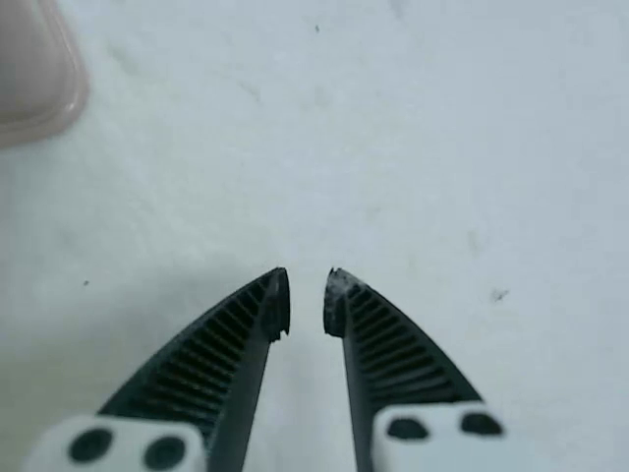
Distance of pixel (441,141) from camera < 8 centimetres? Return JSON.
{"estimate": false}
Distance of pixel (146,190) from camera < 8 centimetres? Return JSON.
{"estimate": false}
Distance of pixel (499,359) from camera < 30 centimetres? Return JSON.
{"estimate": true}
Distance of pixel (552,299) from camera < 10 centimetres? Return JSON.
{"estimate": false}
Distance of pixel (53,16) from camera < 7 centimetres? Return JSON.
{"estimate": false}
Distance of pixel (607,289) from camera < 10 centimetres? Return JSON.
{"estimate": false}
